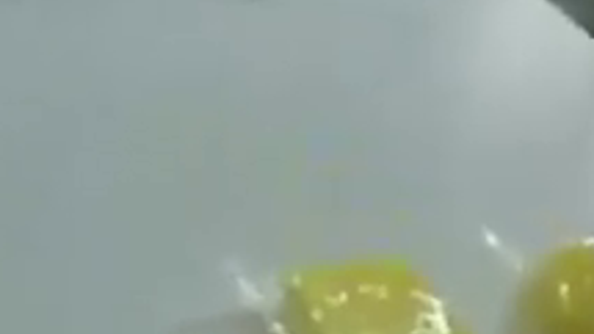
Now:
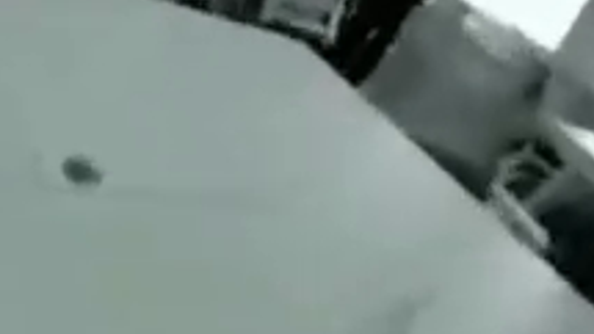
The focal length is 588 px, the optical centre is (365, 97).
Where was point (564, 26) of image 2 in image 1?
out of view
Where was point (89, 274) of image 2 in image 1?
[269, 47]
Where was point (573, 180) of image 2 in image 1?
out of view
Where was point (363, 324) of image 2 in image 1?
[510, 108]
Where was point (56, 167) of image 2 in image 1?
out of view
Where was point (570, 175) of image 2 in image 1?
out of view
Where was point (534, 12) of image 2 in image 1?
out of view
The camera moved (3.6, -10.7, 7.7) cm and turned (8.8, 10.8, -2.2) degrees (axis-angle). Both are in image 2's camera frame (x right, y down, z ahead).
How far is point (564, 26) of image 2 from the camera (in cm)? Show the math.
Same point in image 1: out of view, so can't triangulate
Depth by eye ~ 502.4 cm
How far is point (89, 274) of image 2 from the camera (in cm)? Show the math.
Same point in image 1: (269, 47)
Lens distortion: too large to triangulate
Depth by eye ~ 39.8 cm
